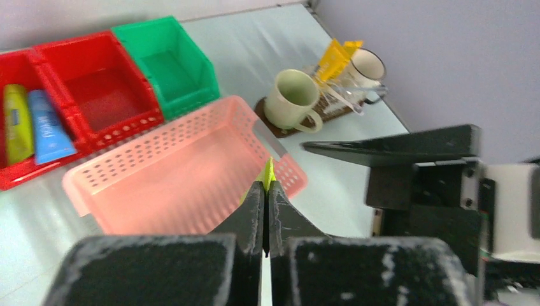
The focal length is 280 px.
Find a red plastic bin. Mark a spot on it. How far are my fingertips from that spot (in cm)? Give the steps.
Where the fingertips would meet: pixel (269, 188), depth ≈ 14.9 cm
Red plastic bin: pixel (100, 82), depth ≈ 51.5 cm
Forward = object depth - fingertip depth = 51.5 - 14.9 = 36.6 cm
Right of the fingertips ≈ -32.4 cm
Down from the fingertips ≈ -15.3 cm
Distance = √(forward² + right² + down²) = √(36.6² + (-32.4)² + (-15.3)²) = 51.2 cm
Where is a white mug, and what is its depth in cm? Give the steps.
Position in the image: (293, 88)
Opposite edges: (291, 128), (299, 70)
Span in the image = √((299 - 291)² + (128 - 70)²) = 59 px
Physical span ≈ 11.2 cm
Distance from the camera = focal length × physical span / span in the image = 280 × 11.2 / 59 = 53.2 cm
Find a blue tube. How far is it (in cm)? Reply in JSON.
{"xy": [55, 148], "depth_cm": 39.2}
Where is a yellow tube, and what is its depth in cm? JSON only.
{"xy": [19, 139], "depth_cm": 39.0}
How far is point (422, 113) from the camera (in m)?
0.750
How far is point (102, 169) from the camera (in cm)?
39.6
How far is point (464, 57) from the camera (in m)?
0.624
